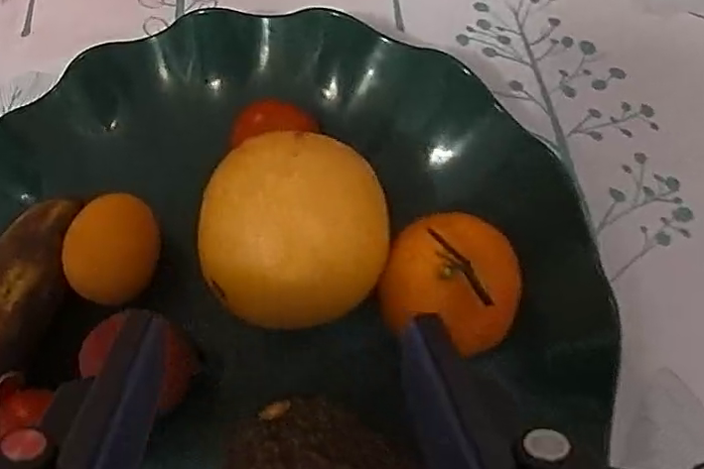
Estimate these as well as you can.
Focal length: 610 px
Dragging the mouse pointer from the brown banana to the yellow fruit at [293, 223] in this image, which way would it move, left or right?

right

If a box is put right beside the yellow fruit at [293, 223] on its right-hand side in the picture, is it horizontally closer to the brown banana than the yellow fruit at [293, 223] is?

no

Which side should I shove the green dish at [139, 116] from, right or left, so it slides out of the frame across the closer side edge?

right

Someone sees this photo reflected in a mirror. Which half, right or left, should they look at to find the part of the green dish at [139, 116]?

right

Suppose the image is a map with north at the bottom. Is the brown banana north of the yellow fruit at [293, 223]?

yes

